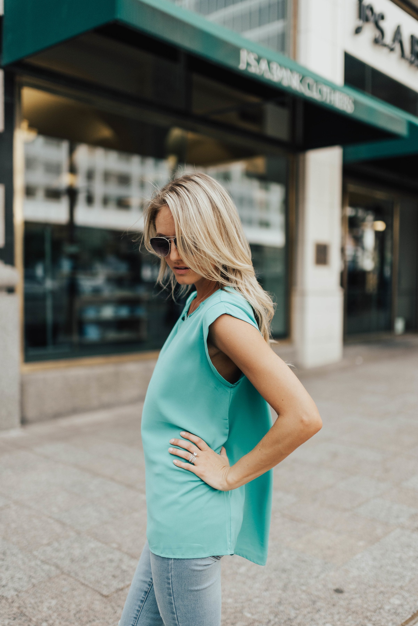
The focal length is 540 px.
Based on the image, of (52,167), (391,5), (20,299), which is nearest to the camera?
(20,299)

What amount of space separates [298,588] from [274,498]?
1.14 m

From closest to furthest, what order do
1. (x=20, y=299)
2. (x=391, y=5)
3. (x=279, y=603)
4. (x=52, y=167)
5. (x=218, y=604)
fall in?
(x=218, y=604) < (x=279, y=603) < (x=20, y=299) < (x=52, y=167) < (x=391, y=5)

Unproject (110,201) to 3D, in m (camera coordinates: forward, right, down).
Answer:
(7.33, -1.33, -1.51)

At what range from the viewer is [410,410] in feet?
20.6

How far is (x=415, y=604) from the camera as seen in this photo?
8.30 ft

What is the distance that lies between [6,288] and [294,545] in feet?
12.1

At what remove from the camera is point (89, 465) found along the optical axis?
4410mm

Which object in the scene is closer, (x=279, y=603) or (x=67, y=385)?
(x=279, y=603)

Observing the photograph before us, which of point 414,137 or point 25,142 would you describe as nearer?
point 25,142

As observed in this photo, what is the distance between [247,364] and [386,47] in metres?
10.4

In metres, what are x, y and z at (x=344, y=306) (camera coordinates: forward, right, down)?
(11.83, 2.95, -0.14)

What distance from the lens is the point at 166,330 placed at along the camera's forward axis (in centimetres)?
755

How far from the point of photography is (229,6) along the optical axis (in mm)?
7918

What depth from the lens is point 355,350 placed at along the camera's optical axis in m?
10.9

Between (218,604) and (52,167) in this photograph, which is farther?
(52,167)

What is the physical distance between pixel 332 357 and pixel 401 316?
5272 millimetres

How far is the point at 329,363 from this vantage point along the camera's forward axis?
368 inches

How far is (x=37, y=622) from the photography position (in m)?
2.37

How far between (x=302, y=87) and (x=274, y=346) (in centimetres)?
342

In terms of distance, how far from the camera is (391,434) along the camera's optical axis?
5.33m

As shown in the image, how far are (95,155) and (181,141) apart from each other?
1230 mm

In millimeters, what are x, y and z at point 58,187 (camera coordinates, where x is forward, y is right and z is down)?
(6684, -1853, -1550)
